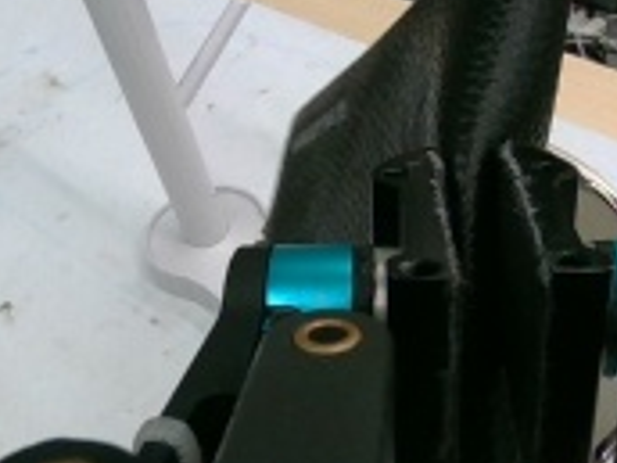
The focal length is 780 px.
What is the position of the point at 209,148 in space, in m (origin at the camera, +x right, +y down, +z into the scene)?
(-0.051, -0.043, 0.425)

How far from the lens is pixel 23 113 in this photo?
0.480 meters

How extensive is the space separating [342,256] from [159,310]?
268 millimetres

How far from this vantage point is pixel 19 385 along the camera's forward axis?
340mm

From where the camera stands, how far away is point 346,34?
49.5 centimetres

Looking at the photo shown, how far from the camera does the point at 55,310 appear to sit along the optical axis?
1.198 ft

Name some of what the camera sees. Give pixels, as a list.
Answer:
- wallet (460, 120)

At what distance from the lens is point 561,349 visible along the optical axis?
8.9cm

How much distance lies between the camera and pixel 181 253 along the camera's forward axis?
0.355 metres

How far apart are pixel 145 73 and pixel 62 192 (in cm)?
14.9

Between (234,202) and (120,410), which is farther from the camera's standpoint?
(234,202)

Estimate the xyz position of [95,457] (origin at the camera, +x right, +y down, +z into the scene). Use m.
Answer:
(-0.016, 0.018, 0.063)

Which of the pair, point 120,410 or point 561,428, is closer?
point 561,428

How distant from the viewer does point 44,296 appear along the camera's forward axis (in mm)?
372

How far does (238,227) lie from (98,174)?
0.355ft

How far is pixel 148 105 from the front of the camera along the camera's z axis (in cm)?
30.5

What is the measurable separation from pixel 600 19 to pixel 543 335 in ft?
5.127
